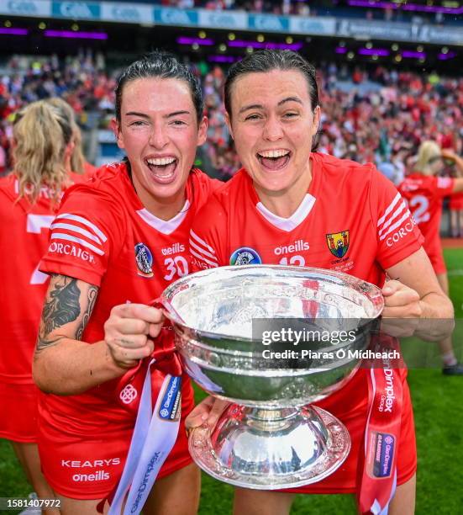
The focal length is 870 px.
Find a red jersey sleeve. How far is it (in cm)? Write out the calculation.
Pixel: (83, 235)
Edges: (70, 276), (97, 189)
Apparent size = √((97 - 70)² + (276 - 189)²) = 91 px
Physical size ≈ 16.4 cm
Depth = focal length · physical size / apparent size = 870 · 16.4 / 91 = 156.8 cm
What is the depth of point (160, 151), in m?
1.655
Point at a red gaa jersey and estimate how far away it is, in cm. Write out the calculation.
Pixel: (328, 241)
Edges: (311, 158), (399, 481)
Apparent size = √((399 - 311)² + (481 - 158)²) = 335 px
Physical size ≈ 62.9 cm
Depth = focal length · physical size / apparent size = 870 · 62.9 / 335 = 163.4 cm
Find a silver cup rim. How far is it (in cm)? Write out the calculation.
Pixel: (260, 269)
Edges: (160, 299), (376, 286)
Apparent size = √((376 - 160)² + (299 - 286)²) = 216 px
Physical size ≈ 33.3 cm
Depth = focal length · physical size / apparent size = 870 · 33.3 / 216 = 134.1 cm
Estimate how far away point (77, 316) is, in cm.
151.3
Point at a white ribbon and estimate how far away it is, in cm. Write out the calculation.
Pixel: (148, 443)
Edges: (124, 514), (171, 376)
Apparent size = √((171 - 124)² + (514 - 376)²) = 146 px
Physical size ≈ 23.6 cm
Depth = focal length · physical size / apparent size = 870 · 23.6 / 146 = 140.6 cm
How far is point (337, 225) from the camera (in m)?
1.640
